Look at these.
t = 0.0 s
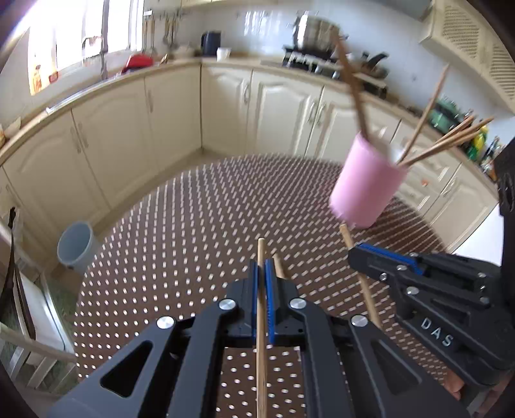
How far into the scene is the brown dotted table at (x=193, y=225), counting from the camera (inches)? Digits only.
9.2
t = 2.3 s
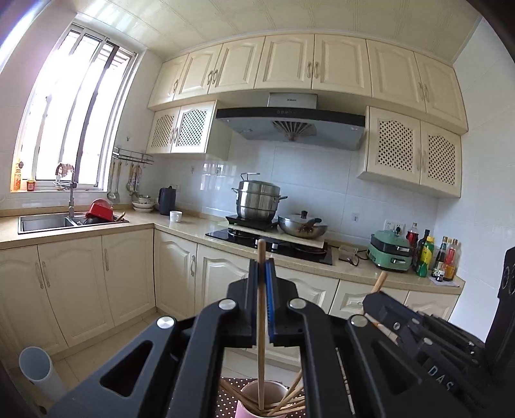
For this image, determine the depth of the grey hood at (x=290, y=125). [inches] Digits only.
44.7
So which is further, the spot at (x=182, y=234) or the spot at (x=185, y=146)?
spot at (x=185, y=146)
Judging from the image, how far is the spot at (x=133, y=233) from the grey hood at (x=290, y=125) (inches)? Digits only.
47.5
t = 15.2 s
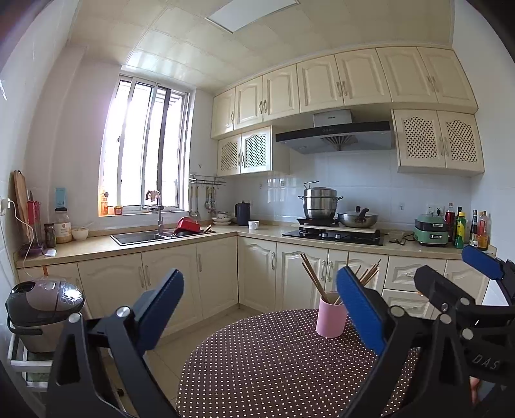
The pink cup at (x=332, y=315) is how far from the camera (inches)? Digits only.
17.3
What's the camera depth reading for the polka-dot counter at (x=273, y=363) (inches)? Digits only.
14.3
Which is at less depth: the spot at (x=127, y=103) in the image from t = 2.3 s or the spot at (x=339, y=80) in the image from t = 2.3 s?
spot at (x=339, y=80) in the image from t = 2.3 s
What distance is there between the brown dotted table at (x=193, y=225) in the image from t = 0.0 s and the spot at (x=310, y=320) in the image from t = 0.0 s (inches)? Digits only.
7.7
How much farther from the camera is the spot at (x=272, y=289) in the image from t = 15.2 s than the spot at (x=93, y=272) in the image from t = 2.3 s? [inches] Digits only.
29.4
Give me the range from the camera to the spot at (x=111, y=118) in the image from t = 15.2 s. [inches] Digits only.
48.9
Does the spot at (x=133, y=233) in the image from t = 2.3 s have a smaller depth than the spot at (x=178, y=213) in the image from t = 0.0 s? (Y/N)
N
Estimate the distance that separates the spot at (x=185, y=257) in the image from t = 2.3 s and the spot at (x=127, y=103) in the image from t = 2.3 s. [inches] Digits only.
56.7
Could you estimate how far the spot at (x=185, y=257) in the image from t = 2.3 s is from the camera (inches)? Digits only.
46.7
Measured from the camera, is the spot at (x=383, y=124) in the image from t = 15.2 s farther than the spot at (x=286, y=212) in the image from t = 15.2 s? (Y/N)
N
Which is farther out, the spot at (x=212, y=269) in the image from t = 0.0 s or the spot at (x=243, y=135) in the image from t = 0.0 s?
spot at (x=243, y=135) in the image from t = 0.0 s
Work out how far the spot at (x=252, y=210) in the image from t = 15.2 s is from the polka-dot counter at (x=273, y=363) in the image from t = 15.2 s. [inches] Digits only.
80.9
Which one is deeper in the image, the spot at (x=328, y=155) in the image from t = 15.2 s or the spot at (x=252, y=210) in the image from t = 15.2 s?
spot at (x=252, y=210) in the image from t = 15.2 s
